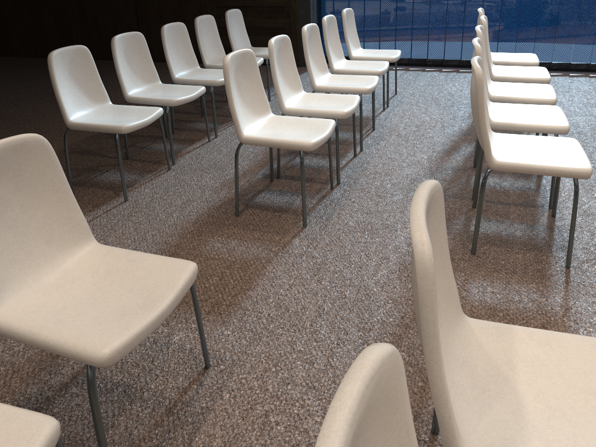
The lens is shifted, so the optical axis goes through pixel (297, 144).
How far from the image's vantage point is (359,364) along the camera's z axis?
2.08 ft

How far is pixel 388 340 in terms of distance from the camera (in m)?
1.94

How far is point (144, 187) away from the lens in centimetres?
334

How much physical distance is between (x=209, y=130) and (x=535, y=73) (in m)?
2.65

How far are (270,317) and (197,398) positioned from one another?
46cm

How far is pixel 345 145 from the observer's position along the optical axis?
395 centimetres

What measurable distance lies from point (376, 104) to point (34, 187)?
380 cm

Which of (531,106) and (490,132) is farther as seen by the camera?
(531,106)

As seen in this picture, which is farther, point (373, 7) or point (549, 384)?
point (373, 7)

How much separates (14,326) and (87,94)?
2.25 m

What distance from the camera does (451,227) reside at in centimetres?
272

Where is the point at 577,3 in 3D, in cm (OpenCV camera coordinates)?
(317, -160, 578)

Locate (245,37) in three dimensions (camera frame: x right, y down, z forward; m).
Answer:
(-0.57, -1.17, 5.57)

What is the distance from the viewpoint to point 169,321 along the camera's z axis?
208 centimetres

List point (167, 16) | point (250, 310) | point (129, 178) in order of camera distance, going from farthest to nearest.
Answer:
point (167, 16), point (129, 178), point (250, 310)

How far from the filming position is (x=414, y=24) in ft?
21.0

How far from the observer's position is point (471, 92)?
2.39 meters

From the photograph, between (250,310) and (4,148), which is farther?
(250,310)

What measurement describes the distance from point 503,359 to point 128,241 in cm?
203

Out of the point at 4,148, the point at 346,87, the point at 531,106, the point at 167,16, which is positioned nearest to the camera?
the point at 4,148

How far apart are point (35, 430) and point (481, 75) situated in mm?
2027

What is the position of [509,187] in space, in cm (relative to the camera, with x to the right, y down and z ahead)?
(131, 26, 316)

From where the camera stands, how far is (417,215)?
989mm
